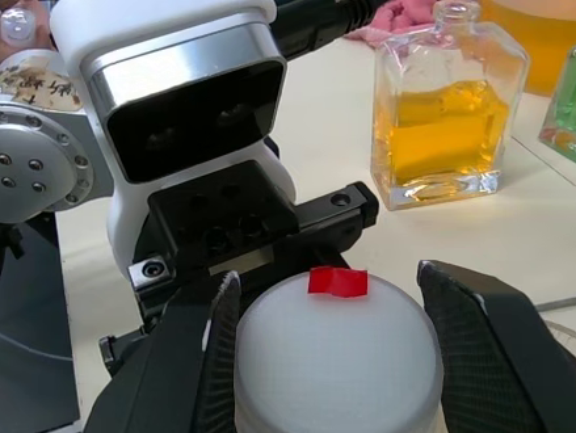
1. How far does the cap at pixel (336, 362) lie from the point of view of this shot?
I'd say 8.5 cm.
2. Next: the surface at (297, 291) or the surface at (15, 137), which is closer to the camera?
The surface at (297, 291) is closer to the camera.
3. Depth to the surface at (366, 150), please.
It's roughly 46.2 cm from the lens.
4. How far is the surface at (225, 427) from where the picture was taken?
Maybe 7.7 cm.
